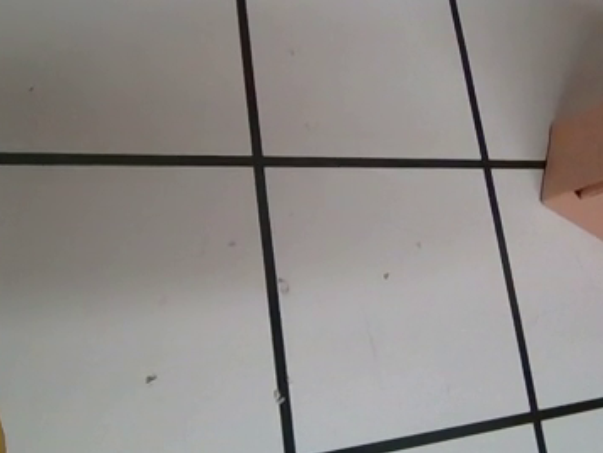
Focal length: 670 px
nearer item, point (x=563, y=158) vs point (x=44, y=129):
point (x=44, y=129)
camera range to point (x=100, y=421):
19.6 cm
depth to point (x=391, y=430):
22.9 cm
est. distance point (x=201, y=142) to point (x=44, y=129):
5.0 cm
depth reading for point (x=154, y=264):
21.2 cm
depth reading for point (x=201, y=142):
22.8 cm
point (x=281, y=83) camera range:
24.5 cm
